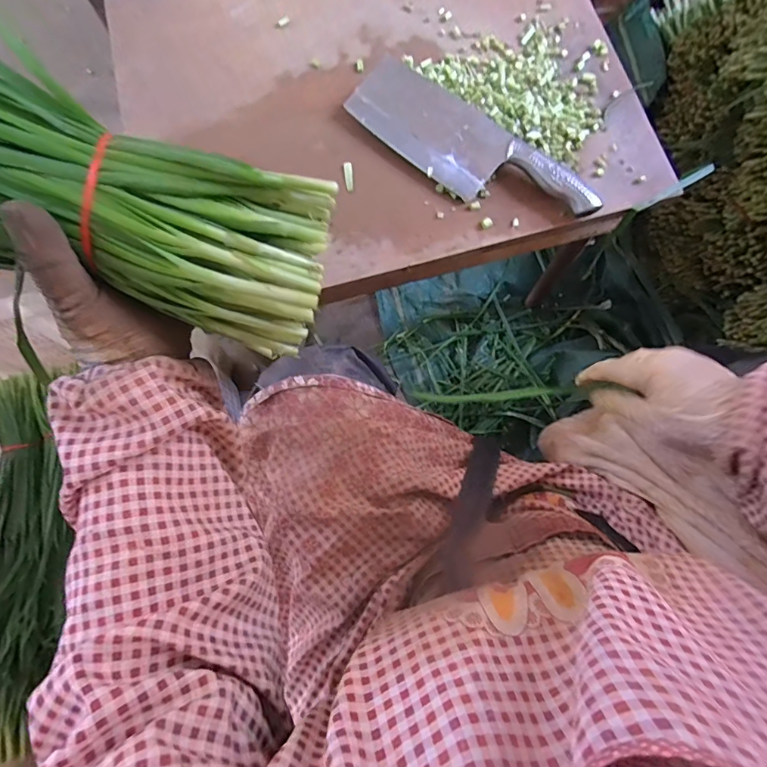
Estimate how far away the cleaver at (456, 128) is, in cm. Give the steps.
Endpoints: (370, 75), (585, 216)
True size: about 28.2 cm
Apparent size = sqrt((585 - 370)^2 + (216 - 75)^2) = 257 px
Focal length: about 450 px
Depth = focal length * true size / apparent size = 450 * 28.2 / 257 = 49.4 cm
